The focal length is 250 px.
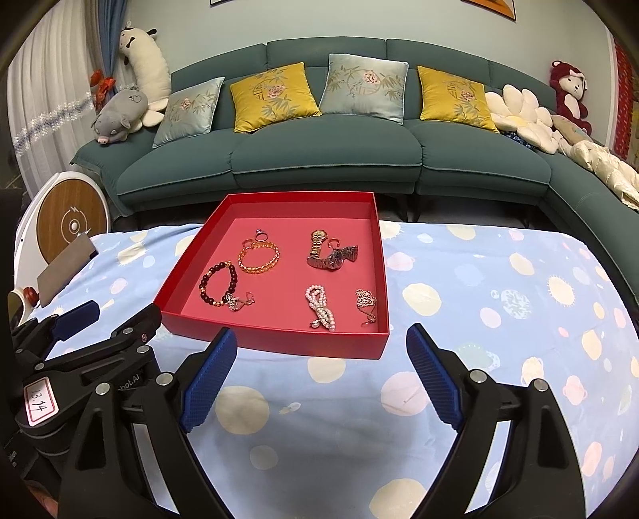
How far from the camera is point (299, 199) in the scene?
37.1cm

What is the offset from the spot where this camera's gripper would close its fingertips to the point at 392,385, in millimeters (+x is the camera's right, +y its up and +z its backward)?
(64, -77, -63)

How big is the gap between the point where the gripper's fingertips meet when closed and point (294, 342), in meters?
0.084

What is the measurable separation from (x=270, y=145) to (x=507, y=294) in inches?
33.23

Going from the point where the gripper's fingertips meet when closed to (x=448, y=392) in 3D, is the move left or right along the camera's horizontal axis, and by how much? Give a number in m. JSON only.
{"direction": "right", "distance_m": 0.040}

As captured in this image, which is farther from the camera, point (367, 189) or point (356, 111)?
point (356, 111)

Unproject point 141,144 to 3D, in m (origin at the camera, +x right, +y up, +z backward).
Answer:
(-1.008, 0.646, -1.007)

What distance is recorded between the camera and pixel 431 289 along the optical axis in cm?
26.9

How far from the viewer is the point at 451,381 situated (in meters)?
0.064

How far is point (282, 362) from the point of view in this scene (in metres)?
0.217

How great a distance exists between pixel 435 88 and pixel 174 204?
138.7 cm

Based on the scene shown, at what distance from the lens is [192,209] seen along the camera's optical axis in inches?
49.90

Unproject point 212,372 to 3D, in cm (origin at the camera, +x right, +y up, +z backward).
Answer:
(-4.1, -4.3, -8.0)

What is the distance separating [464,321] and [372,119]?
38.95 inches

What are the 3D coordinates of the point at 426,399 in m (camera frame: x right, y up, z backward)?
(0.095, -0.125, -0.177)

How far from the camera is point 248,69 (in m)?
1.087

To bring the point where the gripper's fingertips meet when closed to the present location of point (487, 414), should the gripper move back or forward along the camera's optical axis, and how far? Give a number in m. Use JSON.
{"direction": "back", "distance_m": 0.084}

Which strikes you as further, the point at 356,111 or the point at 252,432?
the point at 356,111

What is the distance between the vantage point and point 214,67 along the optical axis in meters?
1.075

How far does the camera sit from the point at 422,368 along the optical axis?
3.41 inches

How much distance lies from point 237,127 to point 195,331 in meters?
1.091

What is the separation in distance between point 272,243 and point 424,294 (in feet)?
0.697

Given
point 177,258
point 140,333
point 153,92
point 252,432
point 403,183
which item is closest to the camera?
point 140,333

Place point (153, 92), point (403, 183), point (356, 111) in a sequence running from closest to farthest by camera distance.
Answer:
point (403, 183), point (356, 111), point (153, 92)

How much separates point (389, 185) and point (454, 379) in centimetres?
88.7

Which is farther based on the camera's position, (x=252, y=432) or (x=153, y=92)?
(x=153, y=92)

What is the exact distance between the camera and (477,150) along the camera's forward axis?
2.383 ft
